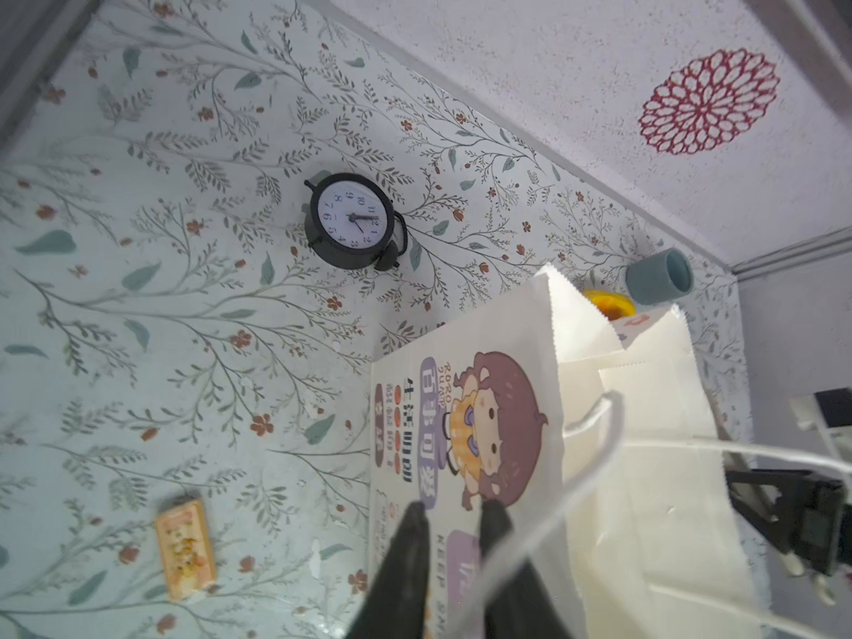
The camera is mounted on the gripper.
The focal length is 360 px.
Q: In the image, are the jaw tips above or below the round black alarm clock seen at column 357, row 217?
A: below
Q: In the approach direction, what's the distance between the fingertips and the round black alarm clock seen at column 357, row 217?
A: 313 millimetres
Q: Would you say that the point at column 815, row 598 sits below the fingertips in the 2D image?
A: yes
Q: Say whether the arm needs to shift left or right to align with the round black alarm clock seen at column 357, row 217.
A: left
